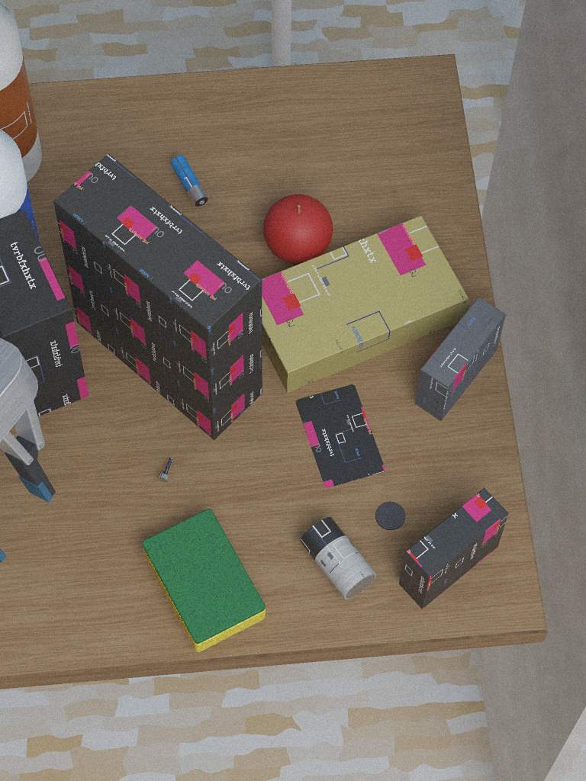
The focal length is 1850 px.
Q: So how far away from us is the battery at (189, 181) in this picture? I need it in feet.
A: ~5.5 ft
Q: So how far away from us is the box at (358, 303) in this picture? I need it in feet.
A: ~5.2 ft
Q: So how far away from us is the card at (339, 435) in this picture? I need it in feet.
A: ~5.2 ft
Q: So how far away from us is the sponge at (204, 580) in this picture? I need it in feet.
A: ~4.9 ft
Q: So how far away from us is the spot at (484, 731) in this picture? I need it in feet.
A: ~7.6 ft
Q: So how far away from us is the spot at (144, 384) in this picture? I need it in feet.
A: ~5.2 ft
